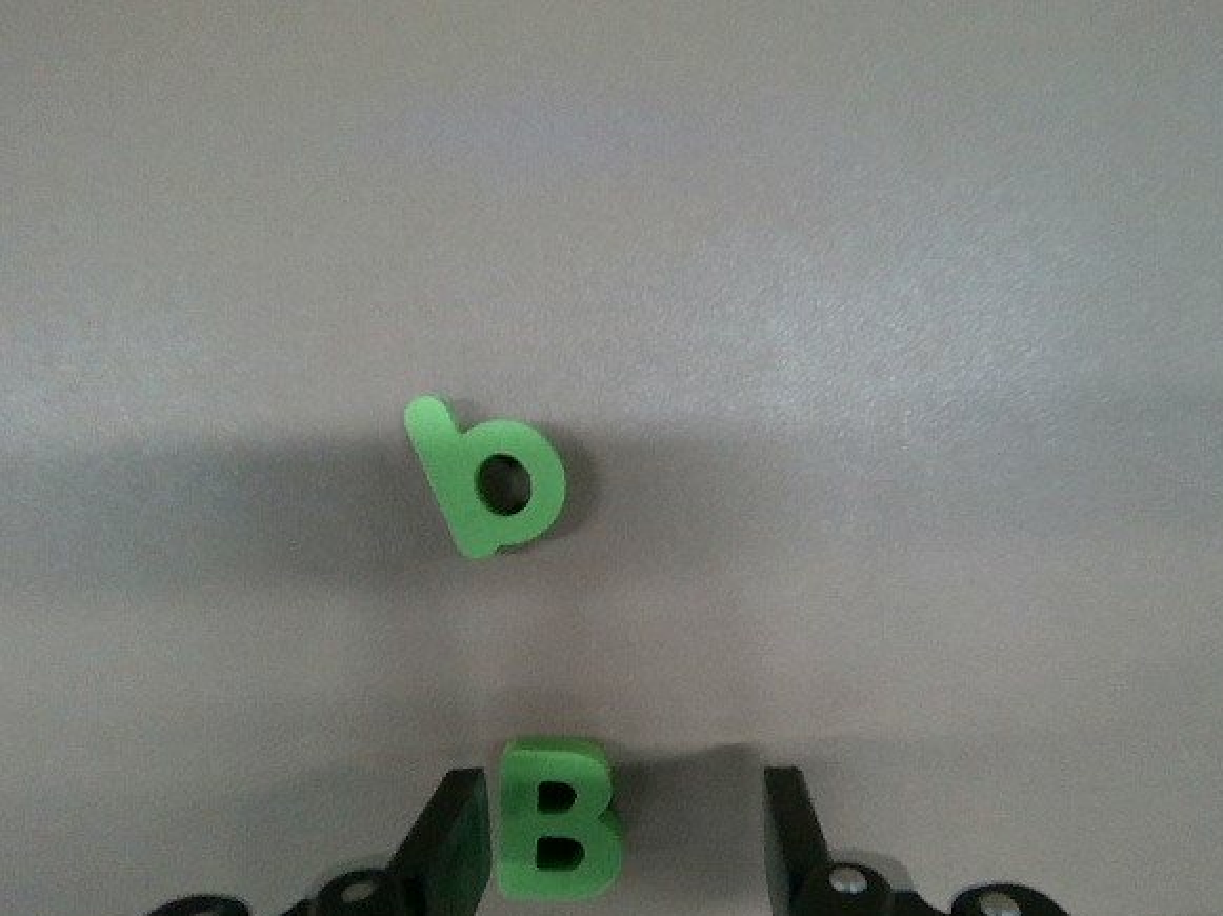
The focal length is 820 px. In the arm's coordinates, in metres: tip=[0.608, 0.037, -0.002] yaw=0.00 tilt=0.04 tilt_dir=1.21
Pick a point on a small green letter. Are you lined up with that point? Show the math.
Small green letter: pixel (558, 826)
Going straight down, the gripper lands at: (624, 803)
Gap right in the image ≈ -0.013 m
Gap up in the image ≈ -0.002 m
Image right, in the arm's axes = (cos(yaw), sin(yaw)) = (cos(0.00), sin(0.00)) = (1.000, 0.000)
Image up, in the arm's axes = (-sin(yaw), cos(yaw)) = (0.000, 1.000)
Move = gap right × image right + gap up × image up = -0.013 × (1.000, 0.000) + (-0.002) × (0.000, 1.000) = (-0.013, -0.002) m
Target = tip + move = (0.608, 0.037) + (-0.013, -0.002) = (0.595, 0.035) m
Length of the move = √((-0.013)² + (-0.002)²) = 0.013 m
Lined up (within 0.02 m)? 0.013 < 0.02, so yes
